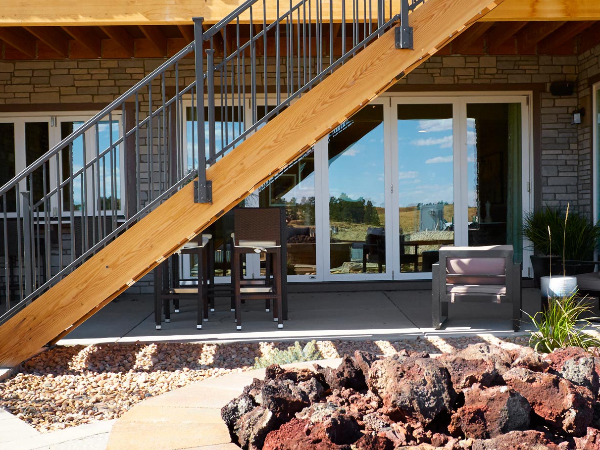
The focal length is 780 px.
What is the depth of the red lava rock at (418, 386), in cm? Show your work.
Opposite edges: (369, 388), (453, 388)
Physical size ≈ 25.3 cm
Size in pixels = 453 − 369 = 84 px
Depth = focal length × physical size / size in pixels = 780 × 25.3 / 84 = 234.9 cm
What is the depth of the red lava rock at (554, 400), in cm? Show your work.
Opposite edges: (506, 382), (592, 416)
Physical size ≈ 26.9 cm
Size in pixels = √((592 − 506)² + (416 − 382)²) = 92 px
Depth = focal length × physical size / size in pixels = 780 × 26.9 / 92 = 228.1 cm
